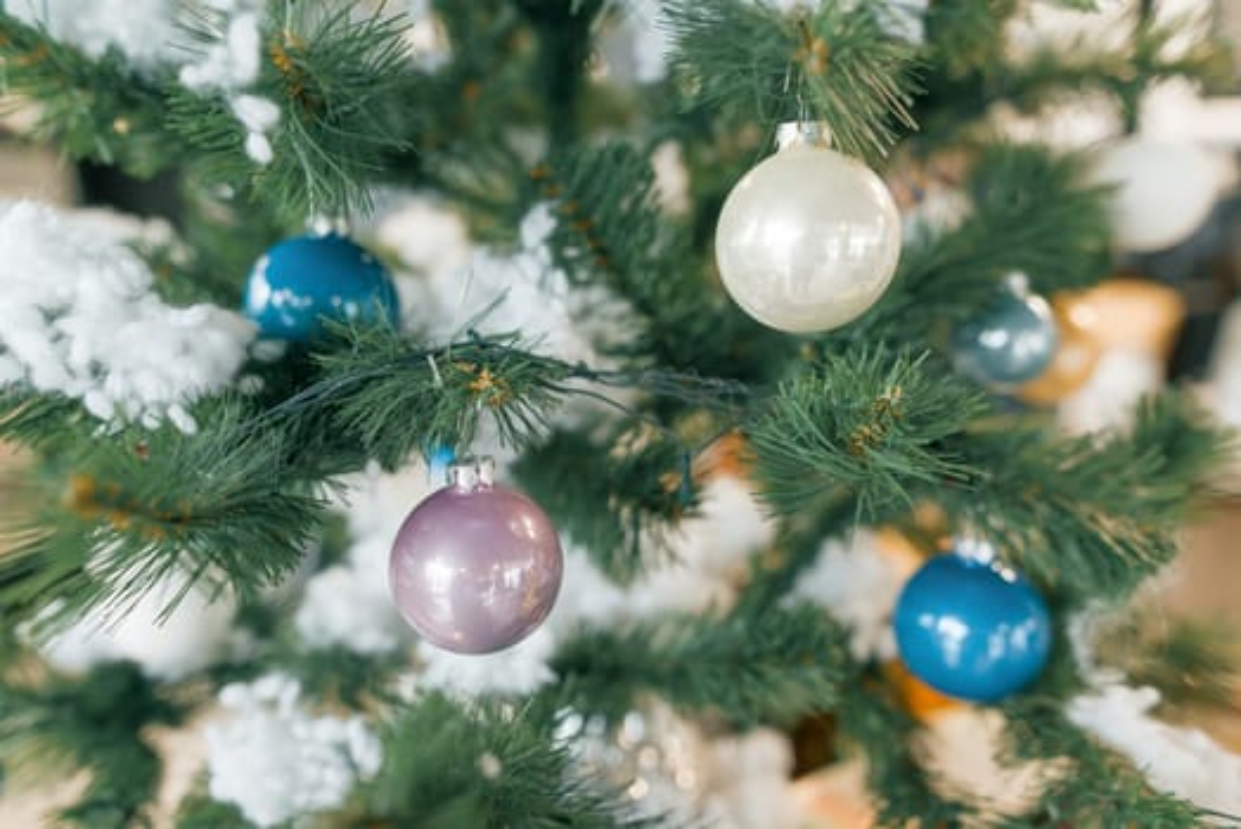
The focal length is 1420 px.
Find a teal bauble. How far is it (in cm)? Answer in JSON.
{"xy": [318, 287], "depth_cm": 54.6}
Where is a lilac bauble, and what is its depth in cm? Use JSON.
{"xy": [474, 564], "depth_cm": 47.1}
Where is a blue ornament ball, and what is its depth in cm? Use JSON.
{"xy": [972, 628], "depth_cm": 60.7}
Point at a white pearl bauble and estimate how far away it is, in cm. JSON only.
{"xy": [808, 240], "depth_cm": 45.4}
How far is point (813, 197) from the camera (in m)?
0.454
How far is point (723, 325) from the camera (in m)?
0.606
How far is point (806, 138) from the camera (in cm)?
46.7
